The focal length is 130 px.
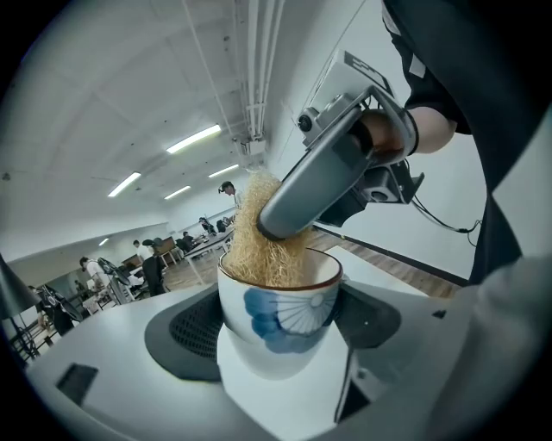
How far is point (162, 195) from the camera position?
4670 millimetres

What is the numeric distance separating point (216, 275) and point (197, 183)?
4394 millimetres

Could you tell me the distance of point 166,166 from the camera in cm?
334.9

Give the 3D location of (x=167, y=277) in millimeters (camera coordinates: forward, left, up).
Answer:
(3356, 3650, -1964)

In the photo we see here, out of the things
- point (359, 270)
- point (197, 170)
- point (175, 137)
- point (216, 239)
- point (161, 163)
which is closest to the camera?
point (359, 270)

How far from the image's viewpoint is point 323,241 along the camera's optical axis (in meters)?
2.494

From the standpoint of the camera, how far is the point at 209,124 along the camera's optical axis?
2.770m

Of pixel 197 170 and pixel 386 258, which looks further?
pixel 197 170

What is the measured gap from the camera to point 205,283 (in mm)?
2320

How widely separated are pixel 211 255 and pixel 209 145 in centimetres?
389.0

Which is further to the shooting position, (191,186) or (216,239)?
(191,186)

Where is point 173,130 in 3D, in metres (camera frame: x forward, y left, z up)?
(2.335, 2.562, 2.186)

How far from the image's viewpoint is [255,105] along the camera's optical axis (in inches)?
74.52

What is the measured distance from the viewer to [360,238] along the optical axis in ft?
5.870

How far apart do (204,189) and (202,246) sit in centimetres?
405.6

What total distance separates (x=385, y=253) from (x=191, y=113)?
4523 mm

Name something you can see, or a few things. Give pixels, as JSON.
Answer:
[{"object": "blue flower", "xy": [280, 312]}]

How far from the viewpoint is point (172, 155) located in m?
3.059
